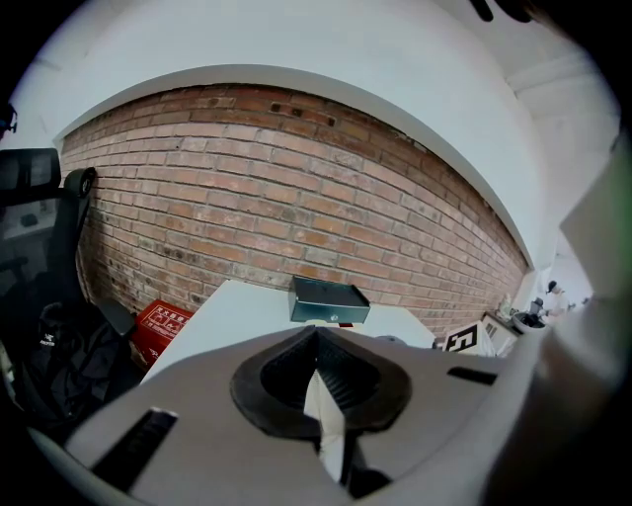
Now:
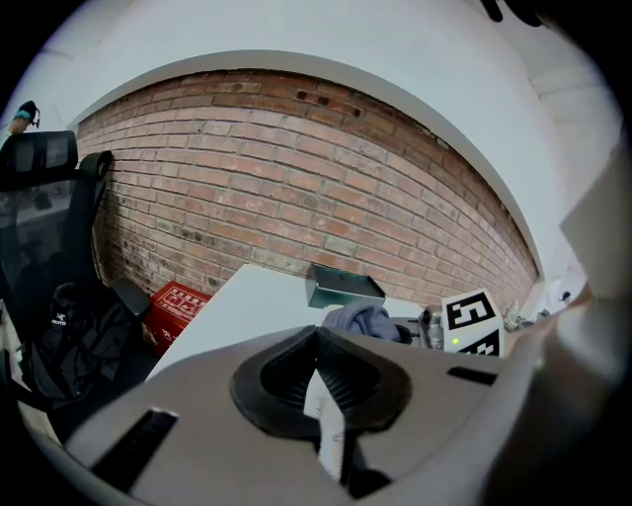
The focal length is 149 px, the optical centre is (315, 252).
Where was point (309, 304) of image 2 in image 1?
[291, 319]
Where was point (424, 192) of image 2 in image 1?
[403, 196]
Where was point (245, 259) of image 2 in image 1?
[226, 275]
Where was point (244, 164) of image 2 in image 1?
[221, 179]
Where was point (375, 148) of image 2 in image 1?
[351, 156]
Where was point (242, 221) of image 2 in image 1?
[221, 237]
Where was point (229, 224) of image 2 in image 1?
[209, 241]
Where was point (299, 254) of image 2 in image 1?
[280, 267]
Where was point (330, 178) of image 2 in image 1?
[306, 189]
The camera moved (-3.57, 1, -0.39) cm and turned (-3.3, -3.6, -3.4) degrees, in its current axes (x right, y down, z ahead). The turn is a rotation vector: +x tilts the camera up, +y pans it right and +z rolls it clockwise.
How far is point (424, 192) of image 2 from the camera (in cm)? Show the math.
In image 1: (403, 196)
Lens distortion: too large to triangulate
Depth by eye ≈ 47.5 cm
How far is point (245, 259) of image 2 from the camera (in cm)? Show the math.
In image 1: (226, 275)
Lens distortion: too large to triangulate
Depth by eye ≈ 53.4 cm
